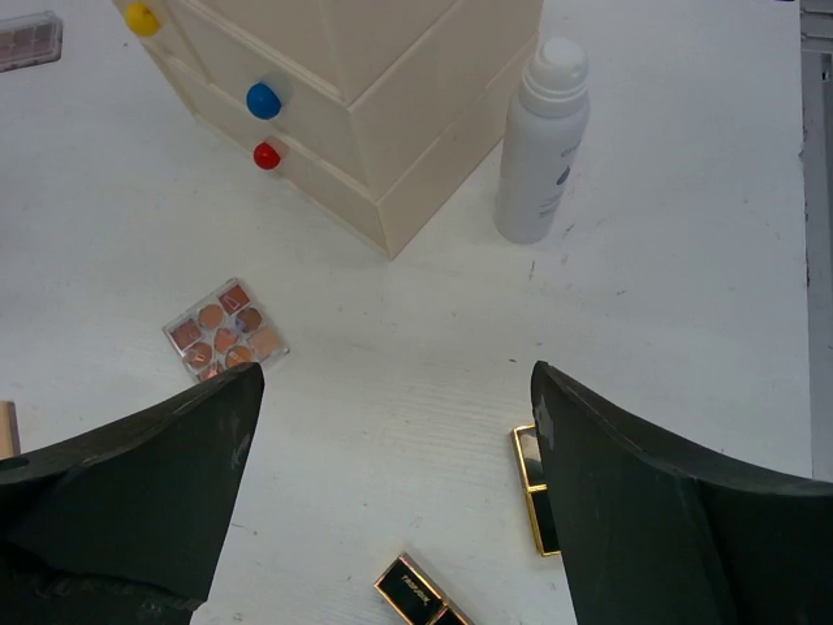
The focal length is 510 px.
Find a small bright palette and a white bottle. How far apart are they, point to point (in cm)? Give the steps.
Small bright palette: at (227, 331), depth ≈ 36.6 cm
White bottle: at (548, 117), depth ≈ 25.6 cm
Difference across the image ≈ 23.1 cm
Depth difference = 36.6 - 25.6 = 11.0 cm
Distance = √(difference across the image² + depth difference²) = √(23.1² + 11.0²) = 25.6 cm
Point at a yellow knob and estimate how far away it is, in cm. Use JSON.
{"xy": [139, 18], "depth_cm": 30.9}
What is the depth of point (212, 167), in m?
0.421
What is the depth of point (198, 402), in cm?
10.9
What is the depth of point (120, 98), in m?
0.454
